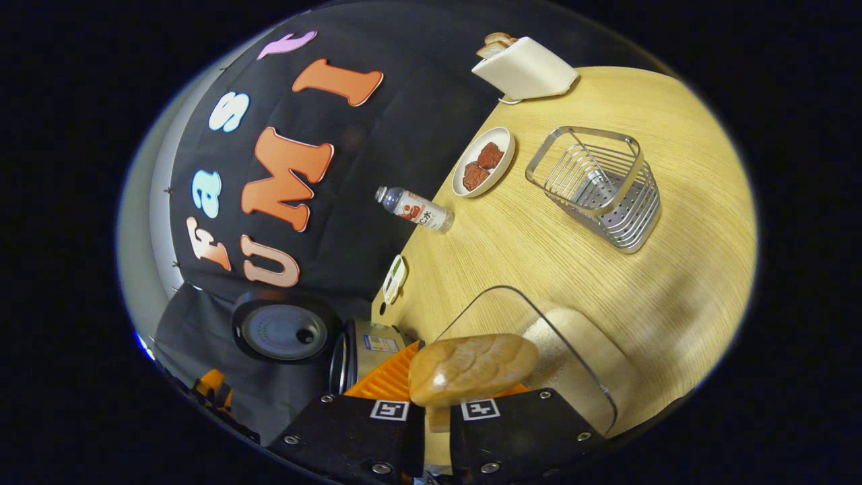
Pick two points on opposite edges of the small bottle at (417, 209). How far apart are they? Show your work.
Physical span ≈ 18.6 cm
Edge pixels: (376, 192), (451, 224)
Apparent span = √((451 - 376)² + (224 - 192)²) = 82 px
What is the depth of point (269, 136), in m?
0.48
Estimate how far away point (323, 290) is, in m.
0.88
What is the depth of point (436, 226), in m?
0.50
